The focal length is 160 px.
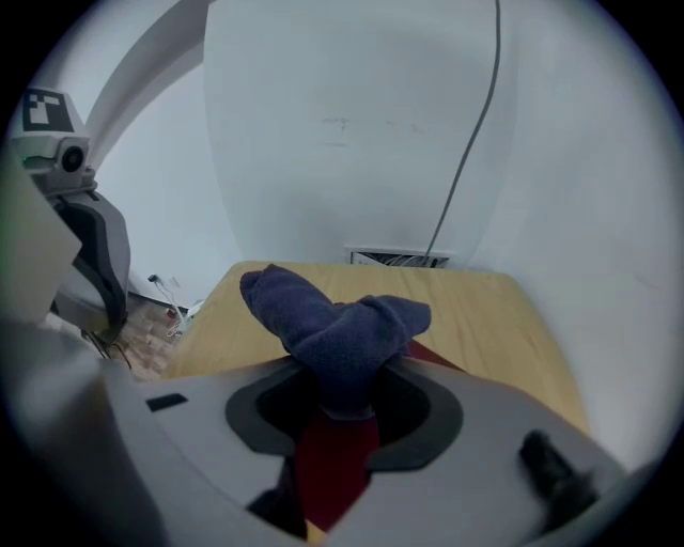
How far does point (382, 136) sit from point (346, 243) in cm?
26.9

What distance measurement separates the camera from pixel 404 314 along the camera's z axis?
0.09 meters

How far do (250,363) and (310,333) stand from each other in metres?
0.13

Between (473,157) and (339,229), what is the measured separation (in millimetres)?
371

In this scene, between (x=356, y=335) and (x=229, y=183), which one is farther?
(x=229, y=183)

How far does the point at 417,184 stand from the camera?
0.32m

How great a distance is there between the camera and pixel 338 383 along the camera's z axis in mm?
77

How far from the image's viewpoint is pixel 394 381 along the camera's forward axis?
0.226 feet

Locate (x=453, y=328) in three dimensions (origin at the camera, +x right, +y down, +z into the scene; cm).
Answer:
(15.3, 7.6, 19.1)

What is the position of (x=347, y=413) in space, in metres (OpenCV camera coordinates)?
(0.003, 0.092, 0.086)

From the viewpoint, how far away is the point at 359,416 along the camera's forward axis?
0.09m

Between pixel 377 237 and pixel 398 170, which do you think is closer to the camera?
pixel 398 170

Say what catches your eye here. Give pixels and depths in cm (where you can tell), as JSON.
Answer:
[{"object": "book", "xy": [332, 462]}, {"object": "bunched dark blue cloth", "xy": [332, 321], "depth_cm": 9.3}]

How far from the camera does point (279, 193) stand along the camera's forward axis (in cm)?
35.5

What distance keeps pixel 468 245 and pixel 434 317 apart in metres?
0.30

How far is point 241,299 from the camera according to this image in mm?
224

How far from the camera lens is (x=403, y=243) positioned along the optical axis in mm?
421

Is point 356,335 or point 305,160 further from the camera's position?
point 305,160
